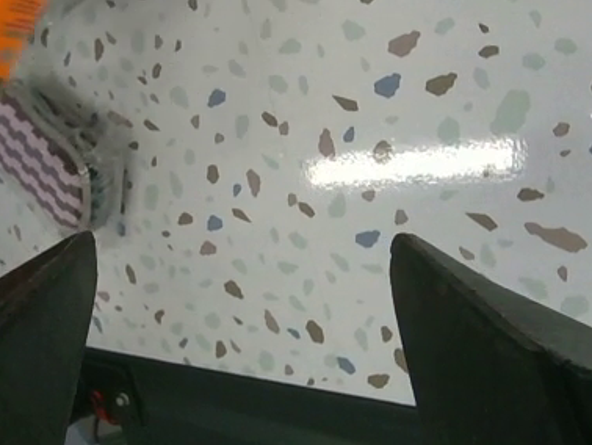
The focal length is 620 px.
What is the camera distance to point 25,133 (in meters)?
0.497

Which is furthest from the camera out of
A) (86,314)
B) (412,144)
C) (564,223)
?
(412,144)

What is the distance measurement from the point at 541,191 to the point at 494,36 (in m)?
0.086

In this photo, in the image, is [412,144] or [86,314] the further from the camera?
[412,144]

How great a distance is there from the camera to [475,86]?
33.4 cm

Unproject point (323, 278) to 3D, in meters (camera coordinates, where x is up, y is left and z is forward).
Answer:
(-0.039, -0.019, 0.445)

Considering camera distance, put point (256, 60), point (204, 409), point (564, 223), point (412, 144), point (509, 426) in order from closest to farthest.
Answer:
1. point (509, 426)
2. point (564, 223)
3. point (412, 144)
4. point (256, 60)
5. point (204, 409)

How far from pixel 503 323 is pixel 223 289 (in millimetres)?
428

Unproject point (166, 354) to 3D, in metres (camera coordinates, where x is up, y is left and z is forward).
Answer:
(-0.125, 0.124, 0.590)

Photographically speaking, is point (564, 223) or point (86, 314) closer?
point (86, 314)

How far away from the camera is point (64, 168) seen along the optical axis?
1.568ft

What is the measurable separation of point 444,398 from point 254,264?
0.370 m

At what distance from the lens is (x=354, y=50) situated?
365mm

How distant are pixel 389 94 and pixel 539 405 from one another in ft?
0.992

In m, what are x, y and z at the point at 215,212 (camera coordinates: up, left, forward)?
(0.008, 0.064, 0.482)

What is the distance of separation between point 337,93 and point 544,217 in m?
0.138

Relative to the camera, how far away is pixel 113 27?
1.544ft

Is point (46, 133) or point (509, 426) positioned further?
point (46, 133)

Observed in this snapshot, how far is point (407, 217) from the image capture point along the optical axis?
38.7cm

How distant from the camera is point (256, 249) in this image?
472mm

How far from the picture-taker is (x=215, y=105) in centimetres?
44.2

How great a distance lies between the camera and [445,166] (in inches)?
14.23

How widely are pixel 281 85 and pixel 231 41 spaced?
49mm
